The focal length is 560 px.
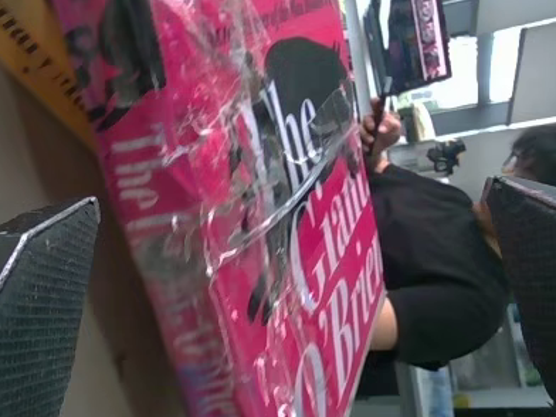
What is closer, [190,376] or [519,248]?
[519,248]

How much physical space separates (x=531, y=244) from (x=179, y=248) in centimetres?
7.7

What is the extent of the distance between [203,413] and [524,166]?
906 millimetres

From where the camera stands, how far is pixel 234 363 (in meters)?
0.147

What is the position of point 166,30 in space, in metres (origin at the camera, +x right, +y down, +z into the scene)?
(-0.025, -0.040, 0.123)

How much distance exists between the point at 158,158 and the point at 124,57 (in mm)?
24

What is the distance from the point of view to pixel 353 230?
0.286m

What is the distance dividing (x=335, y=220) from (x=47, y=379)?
0.189 m

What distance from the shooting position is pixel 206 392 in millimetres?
149

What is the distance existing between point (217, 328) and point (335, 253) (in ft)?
0.393

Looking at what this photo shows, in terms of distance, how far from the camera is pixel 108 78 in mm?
124

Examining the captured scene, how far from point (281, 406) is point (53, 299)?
10.7 cm

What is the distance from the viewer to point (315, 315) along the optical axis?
219mm

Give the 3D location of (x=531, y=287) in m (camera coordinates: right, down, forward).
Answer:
(0.040, 0.012, 0.092)

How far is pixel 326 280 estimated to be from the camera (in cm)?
23.8

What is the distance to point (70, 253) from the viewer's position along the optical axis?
8.8cm

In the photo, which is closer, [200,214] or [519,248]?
[519,248]

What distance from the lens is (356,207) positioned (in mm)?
295

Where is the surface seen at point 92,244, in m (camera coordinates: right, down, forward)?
(-0.034, 0.007, 0.100)

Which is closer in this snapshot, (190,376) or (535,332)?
(535,332)

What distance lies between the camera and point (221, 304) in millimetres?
142
